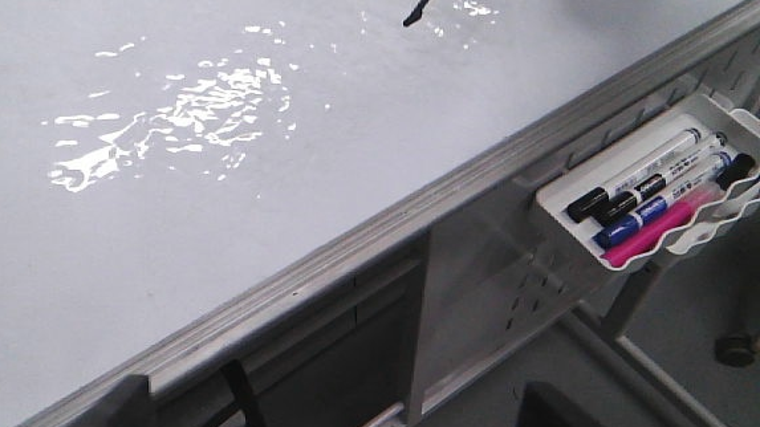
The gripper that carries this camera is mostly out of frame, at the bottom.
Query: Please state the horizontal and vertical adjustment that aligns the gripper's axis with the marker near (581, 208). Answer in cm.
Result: The gripper should go 19.6 centimeters to the right and 8.5 centimeters down.
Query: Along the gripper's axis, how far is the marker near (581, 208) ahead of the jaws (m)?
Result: That'd be 0.386 meters.
